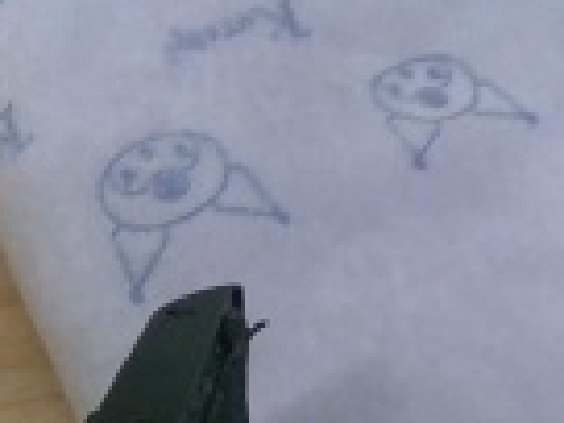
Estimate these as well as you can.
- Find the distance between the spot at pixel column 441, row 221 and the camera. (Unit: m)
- 0.146 m
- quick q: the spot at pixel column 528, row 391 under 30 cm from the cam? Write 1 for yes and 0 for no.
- 1
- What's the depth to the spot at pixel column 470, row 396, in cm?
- 12.8 cm
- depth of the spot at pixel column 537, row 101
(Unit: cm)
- 16.5 cm
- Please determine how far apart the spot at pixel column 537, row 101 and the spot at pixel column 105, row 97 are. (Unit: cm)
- 7.7 cm
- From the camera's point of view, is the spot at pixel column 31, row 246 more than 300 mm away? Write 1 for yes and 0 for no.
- 0
